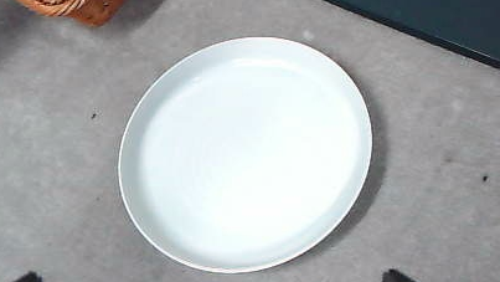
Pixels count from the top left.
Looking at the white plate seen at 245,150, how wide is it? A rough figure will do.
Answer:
Something like 0.18 m.
